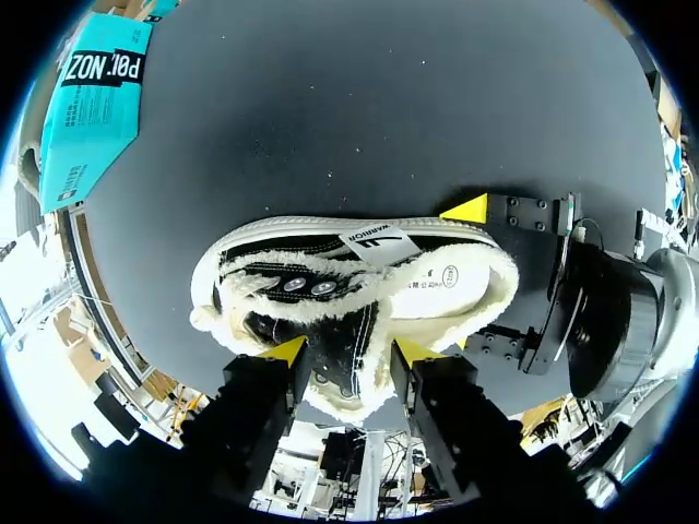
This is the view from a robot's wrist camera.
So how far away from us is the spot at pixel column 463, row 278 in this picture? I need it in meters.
0.151

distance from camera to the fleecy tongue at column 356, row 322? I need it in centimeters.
9.9

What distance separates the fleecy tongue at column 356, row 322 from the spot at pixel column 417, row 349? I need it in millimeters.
30

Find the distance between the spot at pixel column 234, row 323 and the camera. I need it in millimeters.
128

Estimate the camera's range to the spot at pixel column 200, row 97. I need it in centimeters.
15.0

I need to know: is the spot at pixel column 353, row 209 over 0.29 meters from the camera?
No.

